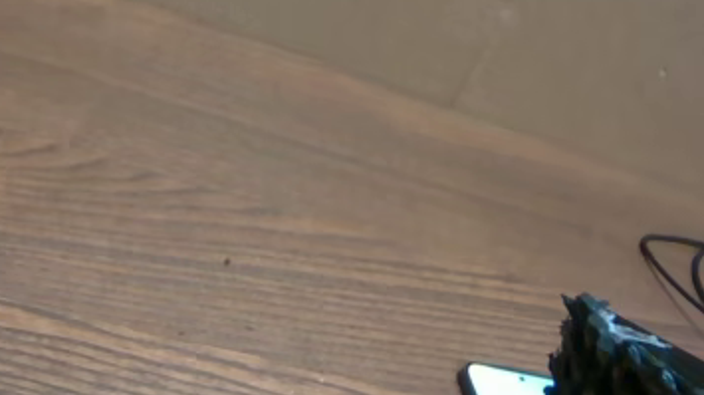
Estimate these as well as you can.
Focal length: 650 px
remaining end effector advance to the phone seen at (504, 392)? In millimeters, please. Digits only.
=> 169
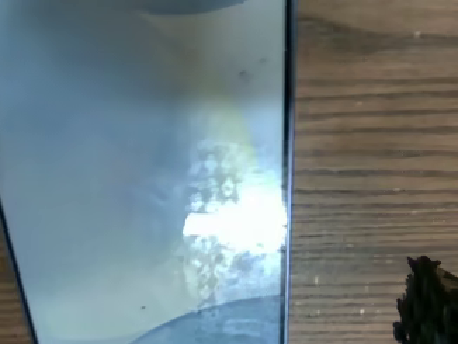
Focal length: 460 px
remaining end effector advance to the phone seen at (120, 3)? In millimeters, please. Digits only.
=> 28
